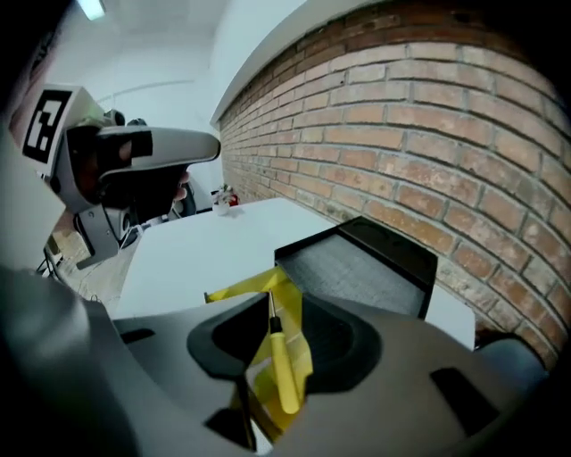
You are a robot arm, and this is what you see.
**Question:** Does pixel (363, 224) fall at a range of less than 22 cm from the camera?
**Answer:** no

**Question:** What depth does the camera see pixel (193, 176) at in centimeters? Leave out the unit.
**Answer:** 172.2

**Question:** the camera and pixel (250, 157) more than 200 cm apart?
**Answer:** no

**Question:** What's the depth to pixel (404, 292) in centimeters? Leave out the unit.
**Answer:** 14.0

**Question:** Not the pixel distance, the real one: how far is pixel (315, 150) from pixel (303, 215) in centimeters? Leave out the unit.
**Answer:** 23.1

